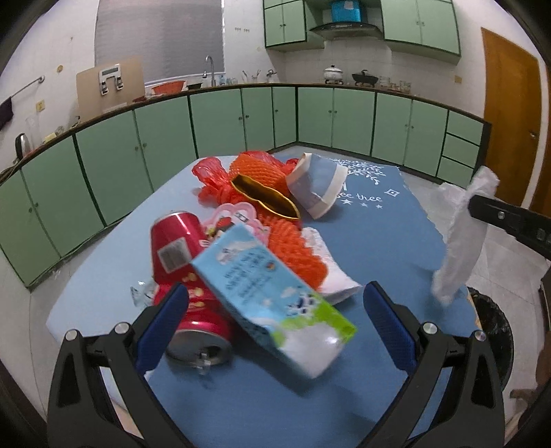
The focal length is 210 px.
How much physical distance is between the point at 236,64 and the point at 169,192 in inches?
94.07

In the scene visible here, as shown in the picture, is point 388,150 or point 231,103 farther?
point 388,150

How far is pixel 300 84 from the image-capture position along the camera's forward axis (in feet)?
6.76

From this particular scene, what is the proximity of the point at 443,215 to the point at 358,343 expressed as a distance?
5.134 feet

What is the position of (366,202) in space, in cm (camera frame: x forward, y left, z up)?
(34.6, -15.4, 4.2)

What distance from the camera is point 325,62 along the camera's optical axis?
2137mm

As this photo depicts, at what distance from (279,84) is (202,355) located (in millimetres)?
2398

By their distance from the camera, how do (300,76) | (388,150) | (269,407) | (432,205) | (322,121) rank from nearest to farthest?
(269,407) → (432,205) → (388,150) → (322,121) → (300,76)

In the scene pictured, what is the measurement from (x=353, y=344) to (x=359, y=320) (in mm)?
26

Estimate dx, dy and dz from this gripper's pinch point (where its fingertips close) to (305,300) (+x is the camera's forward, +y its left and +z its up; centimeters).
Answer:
(1.3, -2.0, -1.7)

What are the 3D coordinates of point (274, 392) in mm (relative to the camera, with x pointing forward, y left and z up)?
(126, 2, -126)

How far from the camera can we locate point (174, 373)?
132 mm

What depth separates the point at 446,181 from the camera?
1.56 meters

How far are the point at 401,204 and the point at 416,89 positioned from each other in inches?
95.76

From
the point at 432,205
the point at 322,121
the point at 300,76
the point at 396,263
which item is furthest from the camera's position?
the point at 300,76

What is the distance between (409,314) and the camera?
2.93 inches

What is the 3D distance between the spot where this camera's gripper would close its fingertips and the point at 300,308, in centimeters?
3.0

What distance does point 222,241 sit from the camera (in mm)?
150

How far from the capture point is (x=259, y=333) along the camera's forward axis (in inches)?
5.21

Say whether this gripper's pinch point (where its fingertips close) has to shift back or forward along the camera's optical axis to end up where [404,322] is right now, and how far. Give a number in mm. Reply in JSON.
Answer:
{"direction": "back", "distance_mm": 60}

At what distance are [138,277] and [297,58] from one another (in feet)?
10.71

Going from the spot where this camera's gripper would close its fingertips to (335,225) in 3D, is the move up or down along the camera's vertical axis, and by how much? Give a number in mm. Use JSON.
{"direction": "up", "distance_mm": 36}

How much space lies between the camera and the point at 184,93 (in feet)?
4.00

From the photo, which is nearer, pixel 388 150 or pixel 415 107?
pixel 415 107

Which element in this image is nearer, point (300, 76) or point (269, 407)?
point (269, 407)

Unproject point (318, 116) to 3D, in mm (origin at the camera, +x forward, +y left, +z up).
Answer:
(2153, -460, 1251)

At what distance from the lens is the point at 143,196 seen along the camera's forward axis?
1316 millimetres
